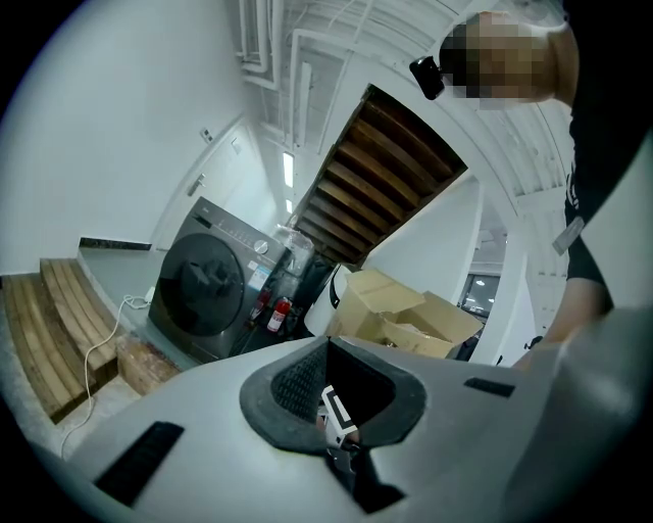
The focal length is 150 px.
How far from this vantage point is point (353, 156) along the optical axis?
1.488 m

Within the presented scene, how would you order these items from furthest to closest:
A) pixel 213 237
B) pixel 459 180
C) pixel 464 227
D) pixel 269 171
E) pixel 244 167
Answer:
pixel 269 171 → pixel 244 167 → pixel 459 180 → pixel 464 227 → pixel 213 237

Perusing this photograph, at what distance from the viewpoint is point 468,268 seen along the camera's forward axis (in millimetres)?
984

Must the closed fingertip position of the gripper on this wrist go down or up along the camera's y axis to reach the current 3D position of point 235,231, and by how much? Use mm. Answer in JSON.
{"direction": "up", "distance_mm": 194}

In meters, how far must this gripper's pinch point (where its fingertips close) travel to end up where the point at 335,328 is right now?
0.874

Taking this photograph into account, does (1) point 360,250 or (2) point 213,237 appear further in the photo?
(1) point 360,250

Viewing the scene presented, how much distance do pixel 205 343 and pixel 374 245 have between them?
7.479 feet

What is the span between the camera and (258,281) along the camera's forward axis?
0.683 meters

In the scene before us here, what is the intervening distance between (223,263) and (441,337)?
123.4 cm

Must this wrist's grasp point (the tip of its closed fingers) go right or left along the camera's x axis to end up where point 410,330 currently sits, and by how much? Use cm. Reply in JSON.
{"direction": "right", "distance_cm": 35.5}

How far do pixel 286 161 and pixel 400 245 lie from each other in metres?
2.403

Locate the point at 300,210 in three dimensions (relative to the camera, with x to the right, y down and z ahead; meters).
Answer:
(-0.411, -0.753, 2.261)

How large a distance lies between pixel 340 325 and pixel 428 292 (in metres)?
0.848

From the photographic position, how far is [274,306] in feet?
4.623

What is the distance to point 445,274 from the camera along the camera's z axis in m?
1.110

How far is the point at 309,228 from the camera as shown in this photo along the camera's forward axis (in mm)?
2496

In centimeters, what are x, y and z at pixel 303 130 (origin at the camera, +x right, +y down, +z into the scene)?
(-31.4, -170.7, 165.4)

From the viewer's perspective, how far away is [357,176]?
1.720 m

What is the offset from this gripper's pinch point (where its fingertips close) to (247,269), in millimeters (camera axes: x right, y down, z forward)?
(-382, -12, 562)

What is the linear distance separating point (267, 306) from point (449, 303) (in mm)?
1544

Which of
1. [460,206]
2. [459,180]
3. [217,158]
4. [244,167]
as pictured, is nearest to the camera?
[460,206]

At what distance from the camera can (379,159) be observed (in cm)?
151.2

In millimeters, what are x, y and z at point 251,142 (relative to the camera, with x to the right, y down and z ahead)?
(-1215, -1888, 1961)

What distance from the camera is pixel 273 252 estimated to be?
0.707 m

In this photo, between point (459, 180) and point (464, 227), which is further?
point (459, 180)

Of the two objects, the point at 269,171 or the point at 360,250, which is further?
the point at 269,171

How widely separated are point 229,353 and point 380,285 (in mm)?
910
